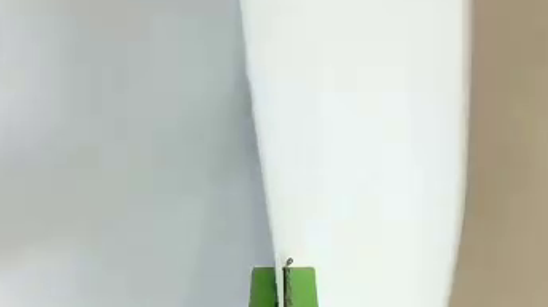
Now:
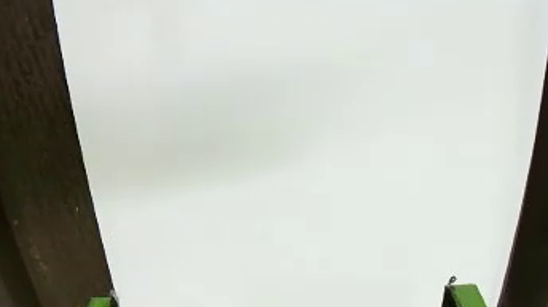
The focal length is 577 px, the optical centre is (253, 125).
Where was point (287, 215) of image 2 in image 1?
[120, 306]
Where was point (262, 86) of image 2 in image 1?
[68, 182]
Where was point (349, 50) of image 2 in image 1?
[158, 134]
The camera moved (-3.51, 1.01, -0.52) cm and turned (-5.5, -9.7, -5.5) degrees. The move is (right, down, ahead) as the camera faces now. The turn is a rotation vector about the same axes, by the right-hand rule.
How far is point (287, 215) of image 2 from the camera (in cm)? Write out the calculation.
In image 1: (120, 306)
Lens distortion: too large to triangulate
Depth: about 23.8 cm
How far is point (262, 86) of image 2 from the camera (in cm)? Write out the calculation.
In image 1: (68, 182)
Lens distortion: too large to triangulate
Depth: about 21.1 cm
